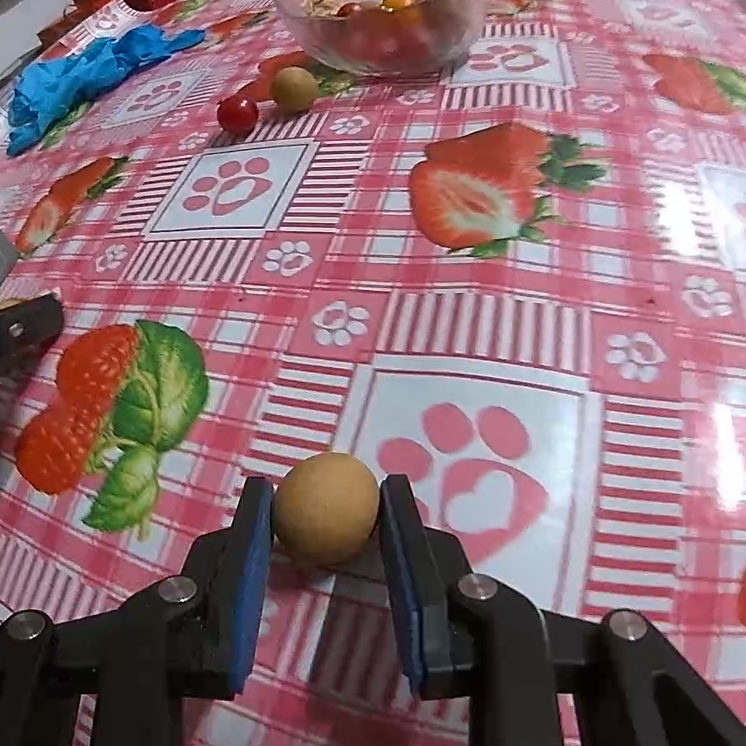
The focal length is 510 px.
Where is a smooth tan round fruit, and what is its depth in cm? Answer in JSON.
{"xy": [324, 515], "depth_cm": 10.5}
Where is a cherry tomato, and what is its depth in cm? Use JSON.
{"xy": [237, 113], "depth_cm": 24.6}
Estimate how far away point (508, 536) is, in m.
0.118
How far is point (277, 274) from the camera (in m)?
0.190
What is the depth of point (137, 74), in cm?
38.7
